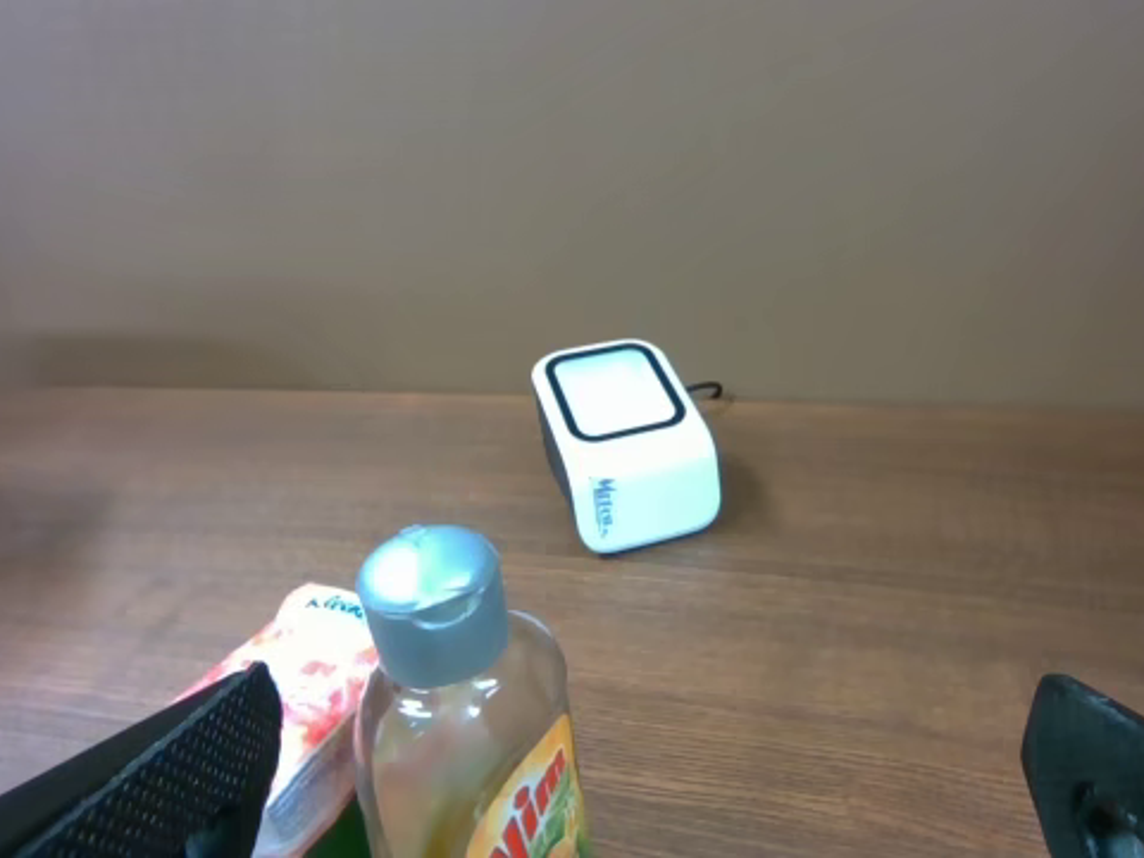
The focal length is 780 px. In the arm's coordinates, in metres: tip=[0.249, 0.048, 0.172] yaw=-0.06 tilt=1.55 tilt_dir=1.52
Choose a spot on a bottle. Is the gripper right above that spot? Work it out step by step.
Bottle: at (461, 730)
Spot straight below the gripper: below the picture
Error right in the picture ~ -0.047 m
Error up in the picture ~ 0.056 m
Picture right, in the arm's axes = (cos(yaw), sin(yaw)) = (cos(-0.06), sin(-0.06)) = (0.998, -0.060)
Picture up, in the arm's axes = (-sin(yaw), cos(yaw)) = (0.060, 0.998)
Move = error right * picture right + error up * picture up = -0.047 * (0.998, -0.060) + 0.056 * (0.060, 0.998) = (-0.044, 0.059) m
Target = tip + move = (0.249, 0.048) + (-0.044, 0.059) = (0.205, 0.107) m
Length of the move = sqrt((-0.044)**2 + 0.059**2) = 0.074 m
Lined up (within 0.02 m)? 0.074 >= 0.02, so no
